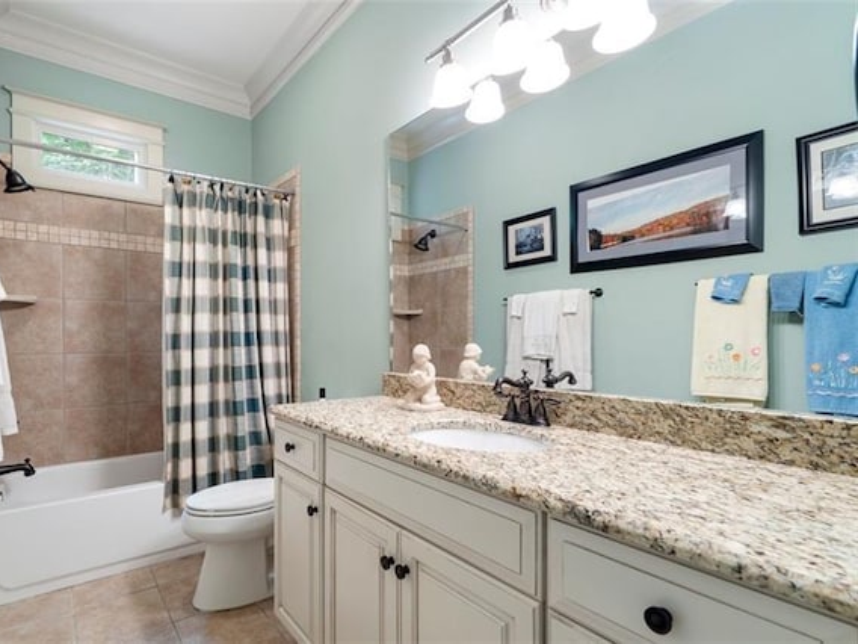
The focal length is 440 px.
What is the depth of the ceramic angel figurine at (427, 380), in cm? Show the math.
Edges: (414, 345), (429, 410)
Physical span ≈ 23.9 cm
Apparent span = √((429 - 414)² + (410 - 345)²) = 67 px
Distance = focal length · physical span / apparent span = 440 · 23.9 / 67 = 157.0 cm
